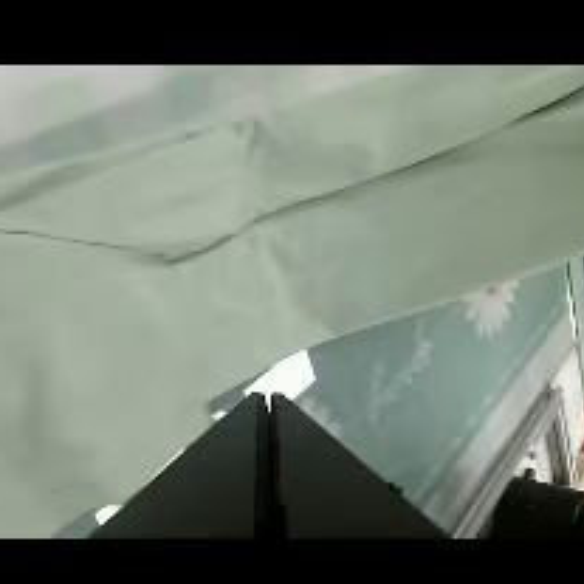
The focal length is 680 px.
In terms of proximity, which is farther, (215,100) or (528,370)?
(528,370)

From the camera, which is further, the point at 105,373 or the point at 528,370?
the point at 528,370

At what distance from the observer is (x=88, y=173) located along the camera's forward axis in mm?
314

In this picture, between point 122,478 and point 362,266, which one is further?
point 362,266

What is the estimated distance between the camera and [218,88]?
37.0cm

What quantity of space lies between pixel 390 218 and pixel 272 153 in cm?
8.8

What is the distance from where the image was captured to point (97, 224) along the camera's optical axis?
31.9 cm

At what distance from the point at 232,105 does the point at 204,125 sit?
25mm

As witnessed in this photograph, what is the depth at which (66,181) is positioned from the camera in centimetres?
30.6

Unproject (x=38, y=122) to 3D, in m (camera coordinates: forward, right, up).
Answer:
(0.294, -0.110, 0.074)

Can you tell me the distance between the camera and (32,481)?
29.9 centimetres

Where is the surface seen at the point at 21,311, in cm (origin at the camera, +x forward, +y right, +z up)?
(29.4, -11.8, -0.9)

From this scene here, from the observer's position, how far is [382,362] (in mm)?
499

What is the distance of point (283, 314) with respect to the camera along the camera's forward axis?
0.41 m

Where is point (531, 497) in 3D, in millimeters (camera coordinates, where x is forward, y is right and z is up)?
(630, 223, -192)

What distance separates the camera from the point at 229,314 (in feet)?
1.25

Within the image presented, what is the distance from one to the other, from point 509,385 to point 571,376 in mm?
164

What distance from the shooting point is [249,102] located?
1.275ft

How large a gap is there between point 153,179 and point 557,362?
0.56 meters

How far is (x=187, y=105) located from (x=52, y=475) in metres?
0.20

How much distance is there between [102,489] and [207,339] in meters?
0.10

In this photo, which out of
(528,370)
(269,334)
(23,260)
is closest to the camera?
(23,260)

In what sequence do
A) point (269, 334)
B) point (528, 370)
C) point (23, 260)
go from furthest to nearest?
point (528, 370), point (269, 334), point (23, 260)
